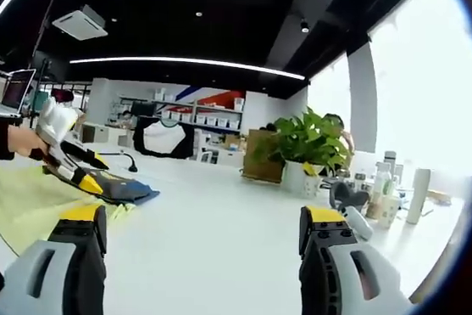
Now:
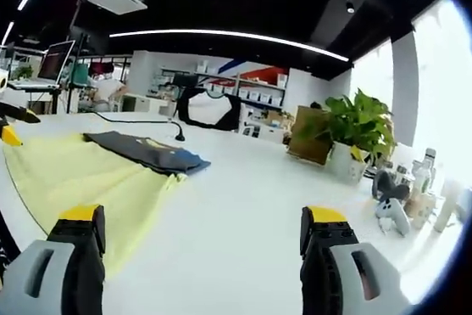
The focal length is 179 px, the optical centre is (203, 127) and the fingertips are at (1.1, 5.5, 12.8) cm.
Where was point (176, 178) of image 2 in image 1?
[124, 208]
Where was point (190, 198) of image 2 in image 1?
[139, 226]
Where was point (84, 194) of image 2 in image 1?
[45, 222]
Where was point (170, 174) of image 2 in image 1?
[119, 204]
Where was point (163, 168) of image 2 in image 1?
[113, 199]
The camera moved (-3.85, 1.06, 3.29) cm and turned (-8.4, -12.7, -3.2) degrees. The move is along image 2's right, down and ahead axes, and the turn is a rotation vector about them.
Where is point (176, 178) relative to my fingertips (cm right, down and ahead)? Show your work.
In image 1: (124, 208)
Lens distortion: too large to triangulate
Depth: about 32.2 cm
Right of the camera: about -4.9 cm
Down from the camera: about 9.5 cm
From the fingertips = (right, down, depth) - fingertips = (-4.9, 9.5, 32.2) - (1.1, 5.5, 12.8) = (-6.0, 4.0, 19.4) cm
If I closed now, would that point be between the fingertips? no
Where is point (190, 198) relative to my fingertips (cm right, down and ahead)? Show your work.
In image 1: (139, 226)
Lens distortion: too large to triangulate
Depth: about 28.1 cm
Right of the camera: about -2.1 cm
Down from the camera: about 11.7 cm
From the fingertips = (right, down, depth) - fingertips = (-2.1, 11.7, 28.1) - (1.1, 5.5, 12.8) = (-3.2, 6.2, 15.3) cm
If I closed now, would that point be between the fingertips? no
